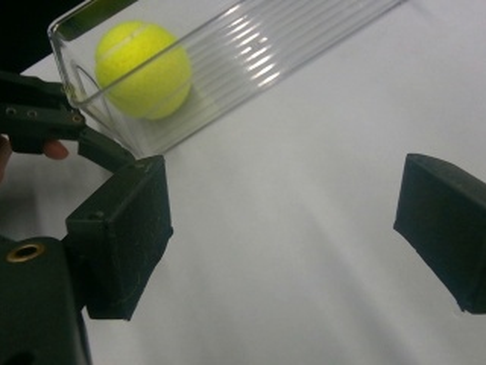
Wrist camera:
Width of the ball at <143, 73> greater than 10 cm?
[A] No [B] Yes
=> A
